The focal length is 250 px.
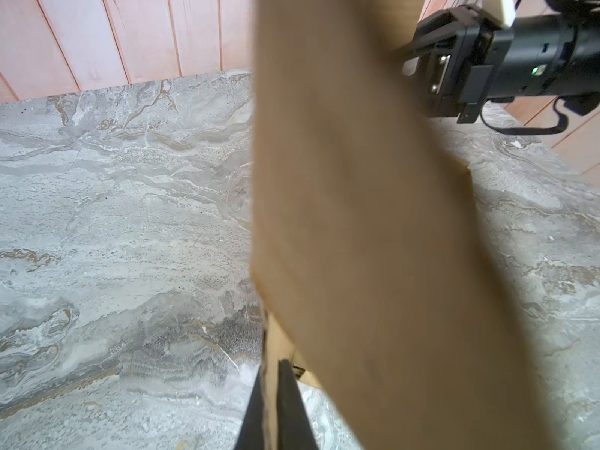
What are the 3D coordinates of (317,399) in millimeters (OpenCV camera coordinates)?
(14, 145, 223)

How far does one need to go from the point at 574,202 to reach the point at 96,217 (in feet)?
2.29

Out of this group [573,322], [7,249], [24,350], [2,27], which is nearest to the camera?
[24,350]

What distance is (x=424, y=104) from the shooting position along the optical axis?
9.55 inches

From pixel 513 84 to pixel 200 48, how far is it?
15.44 inches

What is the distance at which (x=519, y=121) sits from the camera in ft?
2.00

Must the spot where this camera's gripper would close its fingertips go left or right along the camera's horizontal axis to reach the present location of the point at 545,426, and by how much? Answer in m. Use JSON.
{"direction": "right", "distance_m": 0.249}

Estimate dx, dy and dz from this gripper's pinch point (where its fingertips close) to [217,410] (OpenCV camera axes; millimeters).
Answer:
(-58, 90, 107)

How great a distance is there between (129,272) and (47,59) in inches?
11.29

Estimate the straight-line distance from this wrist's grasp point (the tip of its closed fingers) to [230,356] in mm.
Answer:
150

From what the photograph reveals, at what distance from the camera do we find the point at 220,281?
25.0cm

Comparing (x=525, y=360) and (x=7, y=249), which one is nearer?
(x=7, y=249)

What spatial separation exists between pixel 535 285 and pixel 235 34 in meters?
0.54

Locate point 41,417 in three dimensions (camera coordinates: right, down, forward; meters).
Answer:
(-0.194, 0.135, 0.166)

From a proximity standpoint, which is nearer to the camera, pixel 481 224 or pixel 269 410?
pixel 269 410

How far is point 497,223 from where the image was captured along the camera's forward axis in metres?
0.40

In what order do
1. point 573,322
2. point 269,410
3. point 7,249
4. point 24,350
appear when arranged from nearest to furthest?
1. point 269,410
2. point 24,350
3. point 7,249
4. point 573,322

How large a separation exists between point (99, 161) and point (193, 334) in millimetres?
226

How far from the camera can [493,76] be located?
0.719 ft

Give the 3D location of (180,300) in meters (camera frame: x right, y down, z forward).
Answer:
(-0.116, 0.068, 0.231)

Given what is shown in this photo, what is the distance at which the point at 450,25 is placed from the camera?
22.0 cm

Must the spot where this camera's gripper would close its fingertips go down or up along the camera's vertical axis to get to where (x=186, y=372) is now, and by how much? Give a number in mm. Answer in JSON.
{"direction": "down", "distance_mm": 65}

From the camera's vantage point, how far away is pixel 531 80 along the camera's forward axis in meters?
0.24

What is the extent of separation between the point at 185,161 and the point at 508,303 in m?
0.42

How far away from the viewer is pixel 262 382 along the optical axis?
3.14 inches

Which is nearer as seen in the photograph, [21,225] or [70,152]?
[21,225]

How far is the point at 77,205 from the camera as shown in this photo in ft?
0.82
